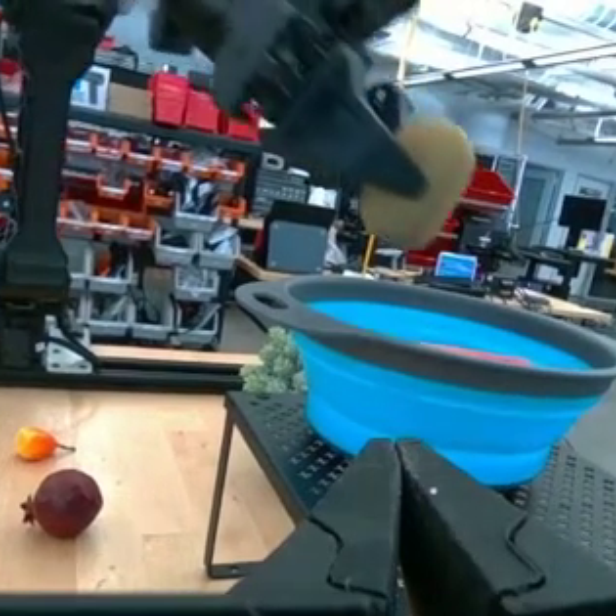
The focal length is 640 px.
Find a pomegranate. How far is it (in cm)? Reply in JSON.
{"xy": [63, 505], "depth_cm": 45.1}
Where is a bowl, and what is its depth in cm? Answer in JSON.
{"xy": [440, 368], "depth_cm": 27.2}
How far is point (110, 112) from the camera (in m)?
2.256
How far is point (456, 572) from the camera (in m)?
0.069
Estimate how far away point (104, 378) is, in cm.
75.3
